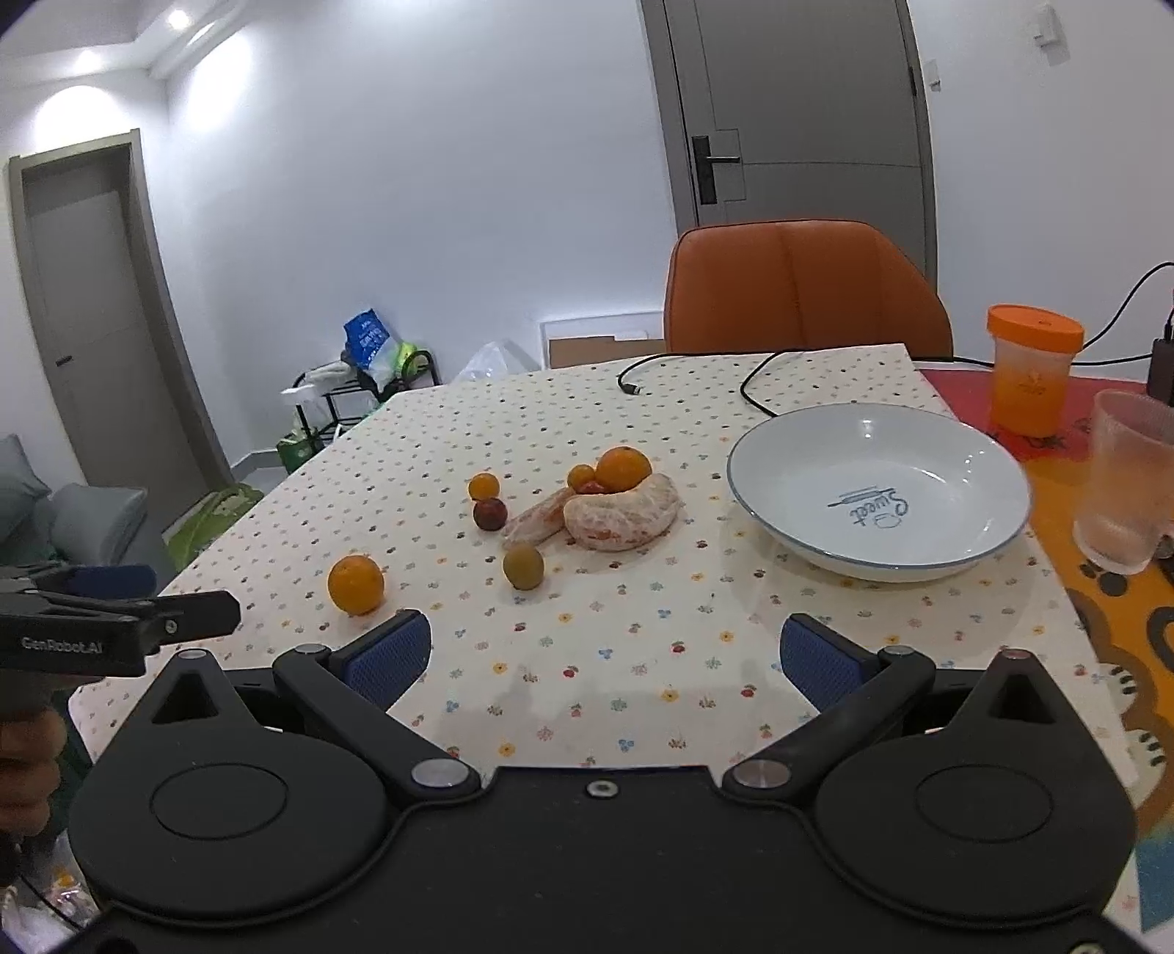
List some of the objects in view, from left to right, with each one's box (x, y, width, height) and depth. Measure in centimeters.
- green bag: [167, 484, 96, 86]; 220.6 cm
- green bag: [277, 432, 39, 42]; 211.4 cm
- orange fruit: [327, 555, 57, 61]; 32.0 cm
- blue plastic bag: [344, 310, 56, 80]; 191.9 cm
- orange fruit: [468, 473, 32, 28]; 42.6 cm
- dark red fruit: [473, 498, 35, 34]; 39.3 cm
- green round fruit: [503, 545, 41, 46]; 32.7 cm
- orange fruit: [567, 464, 29, 28]; 41.4 cm
- orange fruit: [595, 446, 57, 47]; 39.4 cm
- gray door: [646, 0, 290, 274]; 135.8 cm
- brown leather chair: [665, 221, 288, 137]; 75.5 cm
- white plate: [728, 404, 304, 179]; 35.0 cm
- orange lidded container: [988, 305, 96, 133]; 35.4 cm

